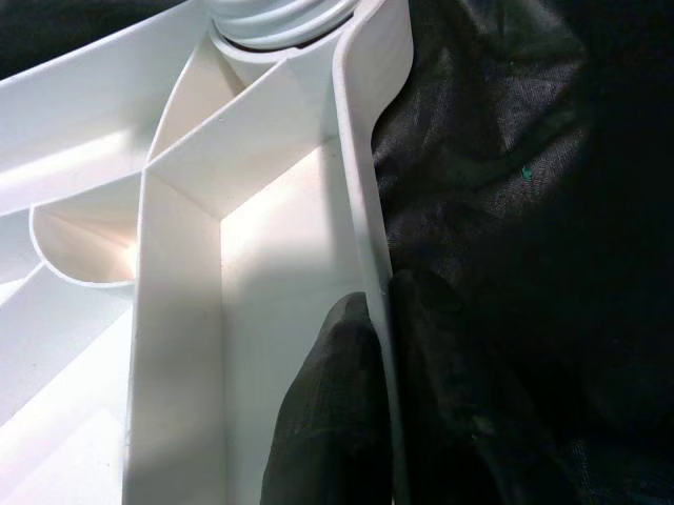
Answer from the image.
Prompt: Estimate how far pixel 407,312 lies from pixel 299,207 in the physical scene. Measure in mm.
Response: Approx. 72 mm

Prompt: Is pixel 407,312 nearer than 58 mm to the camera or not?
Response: Nope

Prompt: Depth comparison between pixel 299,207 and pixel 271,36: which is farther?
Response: Pixel 299,207

